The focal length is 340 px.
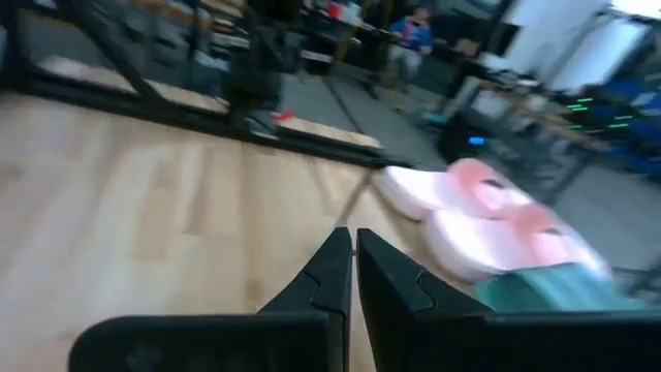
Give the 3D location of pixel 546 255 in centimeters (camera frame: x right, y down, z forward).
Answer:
(23.1, 7.7, 35.4)

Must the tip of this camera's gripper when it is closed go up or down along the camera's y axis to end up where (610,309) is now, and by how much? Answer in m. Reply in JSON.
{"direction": "down", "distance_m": 0.079}

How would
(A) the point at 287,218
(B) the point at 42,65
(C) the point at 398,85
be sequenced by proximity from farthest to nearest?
1. (C) the point at 398,85
2. (B) the point at 42,65
3. (A) the point at 287,218

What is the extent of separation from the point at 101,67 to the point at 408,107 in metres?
4.227

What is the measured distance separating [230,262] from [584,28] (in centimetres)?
499.4

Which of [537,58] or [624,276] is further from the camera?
[537,58]

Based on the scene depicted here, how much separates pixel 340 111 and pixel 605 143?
2570mm

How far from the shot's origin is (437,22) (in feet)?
14.041

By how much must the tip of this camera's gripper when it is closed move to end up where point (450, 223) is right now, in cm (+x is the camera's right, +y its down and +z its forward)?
(11.3, 2.2, 23.3)

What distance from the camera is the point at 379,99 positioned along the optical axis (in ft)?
15.647

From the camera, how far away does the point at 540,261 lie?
35.3 cm

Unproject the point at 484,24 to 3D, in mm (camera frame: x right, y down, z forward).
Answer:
(1966, -2019, 4225)

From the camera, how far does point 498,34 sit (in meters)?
3.854

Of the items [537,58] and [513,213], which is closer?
[513,213]

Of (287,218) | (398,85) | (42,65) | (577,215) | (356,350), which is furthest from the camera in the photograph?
(398,85)

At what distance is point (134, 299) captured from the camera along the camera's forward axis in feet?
1.124

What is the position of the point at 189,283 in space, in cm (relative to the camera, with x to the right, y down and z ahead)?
(-16.0, 11.4, 38.1)

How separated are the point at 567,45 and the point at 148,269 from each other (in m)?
4.992

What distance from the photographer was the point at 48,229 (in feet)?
1.213

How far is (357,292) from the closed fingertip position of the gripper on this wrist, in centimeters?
37.4

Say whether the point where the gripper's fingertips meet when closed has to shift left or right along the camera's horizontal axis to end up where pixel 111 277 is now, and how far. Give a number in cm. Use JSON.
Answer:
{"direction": "left", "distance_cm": 24.2}

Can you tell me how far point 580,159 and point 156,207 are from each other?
3.814 m

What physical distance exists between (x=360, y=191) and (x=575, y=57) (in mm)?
4573

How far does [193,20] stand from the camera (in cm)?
142.7

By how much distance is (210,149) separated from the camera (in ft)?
2.043

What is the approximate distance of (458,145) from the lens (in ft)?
11.598

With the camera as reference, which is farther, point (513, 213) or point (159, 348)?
point (513, 213)
